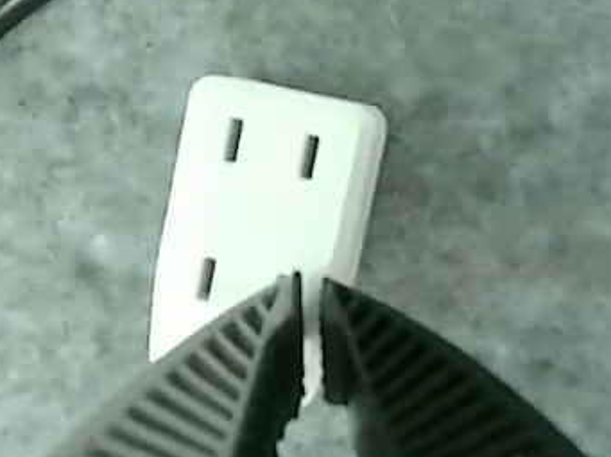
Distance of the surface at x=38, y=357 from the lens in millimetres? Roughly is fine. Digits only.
157

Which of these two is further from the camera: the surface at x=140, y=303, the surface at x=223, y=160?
surface at x=140, y=303

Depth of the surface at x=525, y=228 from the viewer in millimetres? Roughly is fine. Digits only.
137

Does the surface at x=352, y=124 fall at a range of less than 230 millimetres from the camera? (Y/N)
Y

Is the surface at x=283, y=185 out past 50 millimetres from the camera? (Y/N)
Y

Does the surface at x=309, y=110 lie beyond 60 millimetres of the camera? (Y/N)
Y

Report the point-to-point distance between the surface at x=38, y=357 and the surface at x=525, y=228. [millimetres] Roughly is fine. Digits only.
92

